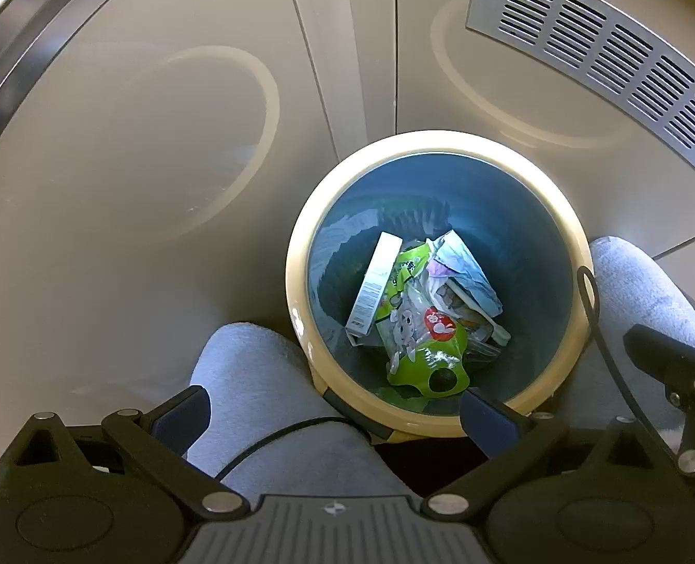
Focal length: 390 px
Quick one: depth of the narrow white box near (375, 283)?

49.6 centimetres

The round bin near (297, 283) is how far from the camera?

33.5 centimetres

camera to the surface at (382, 77) distance pls

37.4 centimetres

closest to cam between the green printed wrapper near (422, 335) and the surface at (340, 6)?

The surface at (340, 6)

I'm wondering how far the surface at (382, 77) is from the green printed wrapper near (422, 335).

30.7 centimetres

At what distance from the camera does the surface at (526, 495) appear?

5.5 centimetres

